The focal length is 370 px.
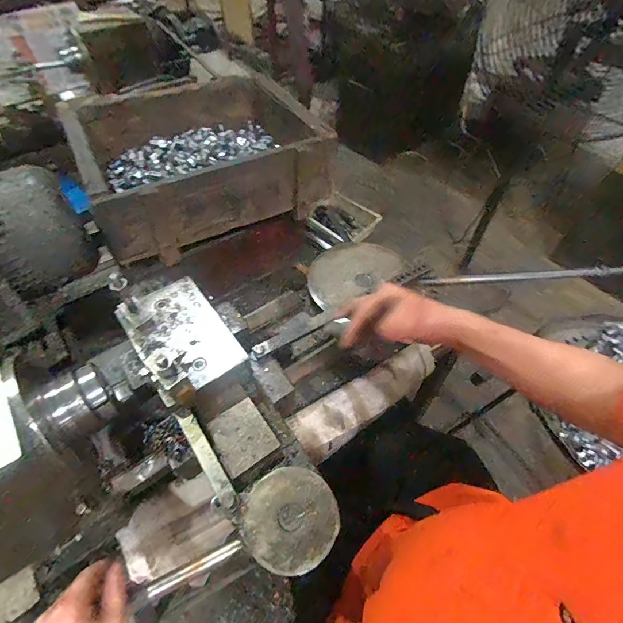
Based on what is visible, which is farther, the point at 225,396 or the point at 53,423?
the point at 225,396

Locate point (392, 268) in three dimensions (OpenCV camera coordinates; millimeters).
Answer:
(144, -76, 663)

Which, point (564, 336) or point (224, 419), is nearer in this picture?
point (224, 419)

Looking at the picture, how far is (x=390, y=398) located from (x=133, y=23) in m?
1.184

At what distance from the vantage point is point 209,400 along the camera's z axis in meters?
0.485

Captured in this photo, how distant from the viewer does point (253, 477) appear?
1.462 feet

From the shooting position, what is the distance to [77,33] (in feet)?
3.279

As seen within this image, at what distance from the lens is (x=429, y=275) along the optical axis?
2.157 ft

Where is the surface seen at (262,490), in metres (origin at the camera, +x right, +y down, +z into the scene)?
(-0.054, 0.198, 0.413)

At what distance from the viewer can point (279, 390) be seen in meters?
0.517

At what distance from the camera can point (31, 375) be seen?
593 mm

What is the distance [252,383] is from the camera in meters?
0.514

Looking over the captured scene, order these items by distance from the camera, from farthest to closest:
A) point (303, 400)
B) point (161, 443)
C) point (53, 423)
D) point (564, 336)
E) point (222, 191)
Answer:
point (564, 336) → point (303, 400) → point (222, 191) → point (161, 443) → point (53, 423)

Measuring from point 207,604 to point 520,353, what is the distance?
3.696ft

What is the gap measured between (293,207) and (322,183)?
70mm

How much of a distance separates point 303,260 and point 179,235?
1.070 feet

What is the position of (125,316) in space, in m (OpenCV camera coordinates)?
(-0.257, 0.007, 0.515)

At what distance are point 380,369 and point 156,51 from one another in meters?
1.154

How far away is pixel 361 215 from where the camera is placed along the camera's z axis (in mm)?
934

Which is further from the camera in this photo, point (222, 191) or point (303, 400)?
point (303, 400)

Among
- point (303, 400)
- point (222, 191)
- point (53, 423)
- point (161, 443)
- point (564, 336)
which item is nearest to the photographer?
point (53, 423)

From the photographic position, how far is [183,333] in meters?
0.506
